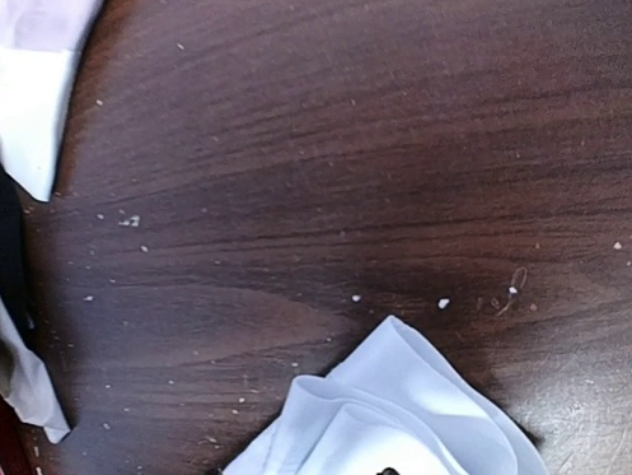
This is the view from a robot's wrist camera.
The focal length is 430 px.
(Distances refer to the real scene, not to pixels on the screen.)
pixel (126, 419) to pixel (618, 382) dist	20.9 cm
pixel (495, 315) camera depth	12.1 cm
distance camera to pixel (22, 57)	18.2 cm
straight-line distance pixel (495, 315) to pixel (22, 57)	25.0 cm
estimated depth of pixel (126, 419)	18.6 cm
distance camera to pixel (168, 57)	15.8 cm
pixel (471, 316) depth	12.3 cm
